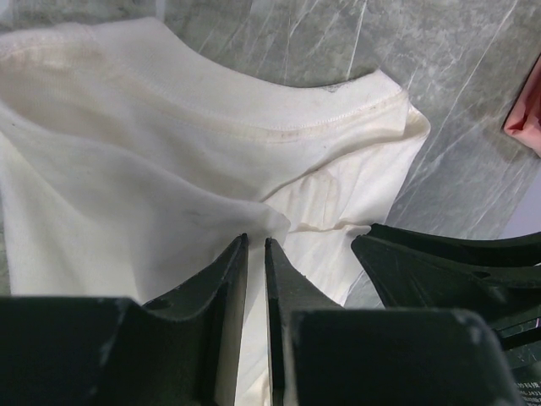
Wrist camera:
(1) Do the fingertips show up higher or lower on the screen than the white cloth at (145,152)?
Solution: Lower.
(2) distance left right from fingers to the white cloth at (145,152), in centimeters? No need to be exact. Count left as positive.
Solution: 4
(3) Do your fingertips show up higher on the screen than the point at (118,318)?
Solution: Yes.
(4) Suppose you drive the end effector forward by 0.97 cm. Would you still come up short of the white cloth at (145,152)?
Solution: Yes.
